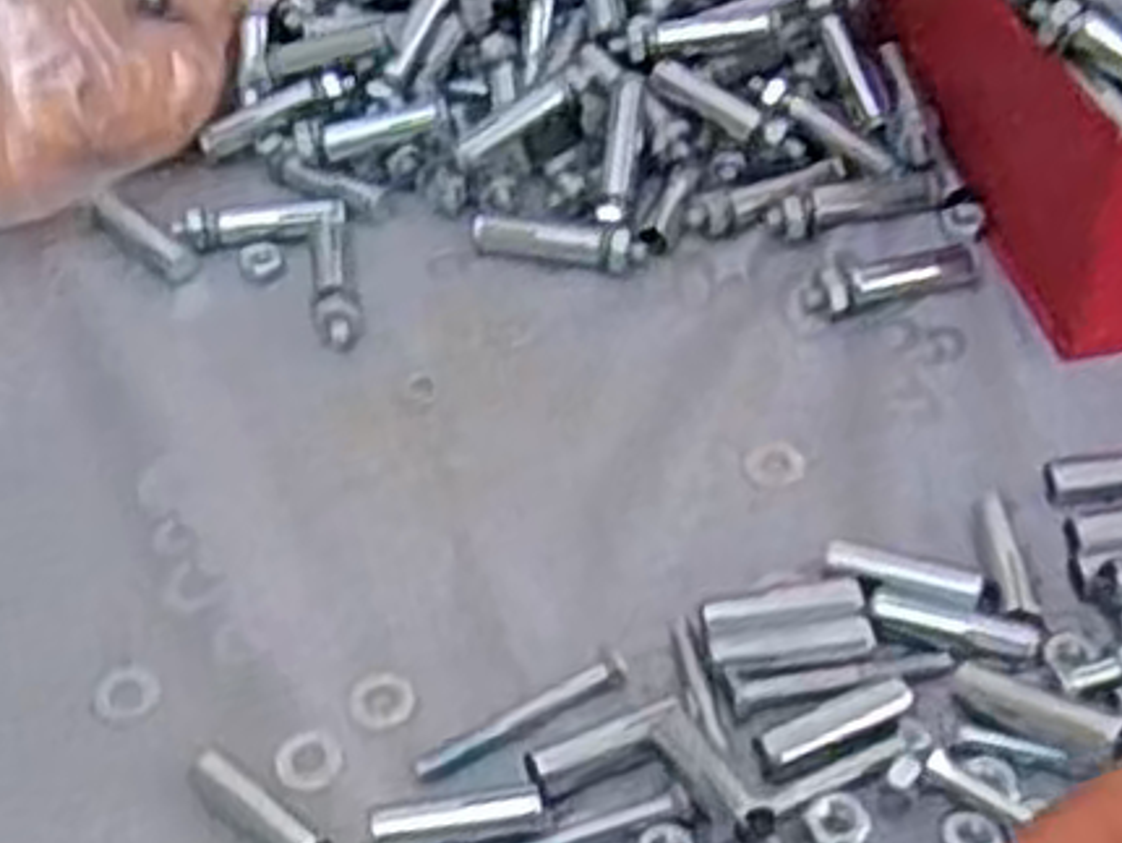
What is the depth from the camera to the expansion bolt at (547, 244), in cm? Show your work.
Edge pixels: (470, 235), (645, 253)
Real size across the line of sight ≈ 5.5 cm
Size in pixels = √((645 - 470)² + (253 - 235)²) = 176 px
Focal length ≈ 1730 px
Distance = focal length × real size / size in pixels = 1730 × 5.5 / 176 = 54.1 cm
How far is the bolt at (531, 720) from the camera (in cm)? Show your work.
Edge pixels: (415, 778), (624, 663)
Real size across the line of sight ≈ 5.8 cm
Size in pixels = √((624 - 415)² + (778 - 663)²) = 239 px
Distance = focal length × real size / size in pixels = 1730 × 5.8 / 239 = 42.0 cm
